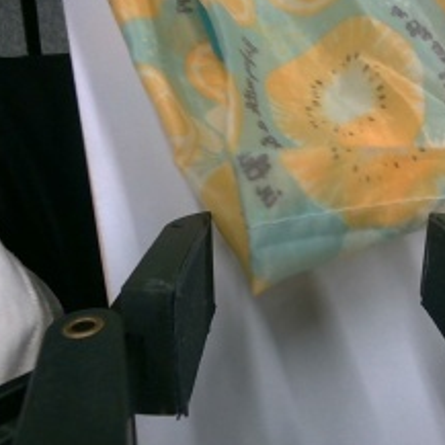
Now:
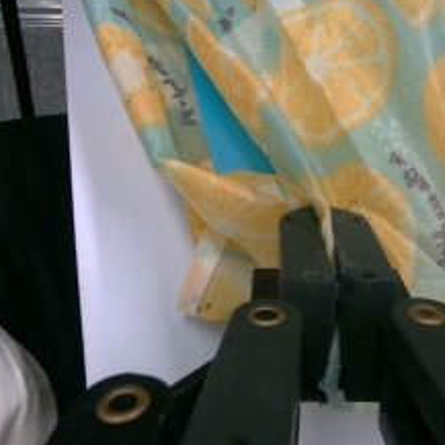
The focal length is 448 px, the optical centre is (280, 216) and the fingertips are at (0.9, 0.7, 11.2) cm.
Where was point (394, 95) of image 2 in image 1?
out of view
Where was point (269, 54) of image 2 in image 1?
out of view
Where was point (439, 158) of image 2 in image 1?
[441, 6]
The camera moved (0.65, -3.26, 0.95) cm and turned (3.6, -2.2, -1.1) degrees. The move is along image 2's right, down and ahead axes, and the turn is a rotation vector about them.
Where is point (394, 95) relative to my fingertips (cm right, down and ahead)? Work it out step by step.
In image 1: out of view, so can't triangulate
Depth ≈ 10.9 cm
Right of the camera = (x - centre x) · depth / focal length = (394 - 280) · 10.9 / 448 = 2.8 cm
Down from the camera = (y - centre y) · depth / focal length = (95 - 216) · 10.9 / 448 = -2.9 cm
From the fingertips = (right, down, depth) - fingertips = (2.8, -2.9, 10.9) - (0.9, 0.7, 11.2) = (1.9, -3.6, -0.3) cm
Would closing now pinch that exact spot? no
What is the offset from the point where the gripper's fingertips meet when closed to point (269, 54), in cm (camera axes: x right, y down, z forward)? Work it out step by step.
In image 1: out of view, so can't triangulate
Depth ≈ 12.9 cm
Right of the camera = (x - centre x) · depth / focal length = (269 - 280) · 12.9 / 448 = -0.3 cm
Down from the camera = (y - centre y) · depth / focal length = (54 - 216) · 12.9 / 448 = -4.7 cm
From the fingertips = (right, down, depth) - fingertips = (-0.3, -4.7, 12.9) - (0.9, 0.7, 11.2) = (-1.2, -5.4, 1.7) cm
Would closing now pinch that exact spot? no
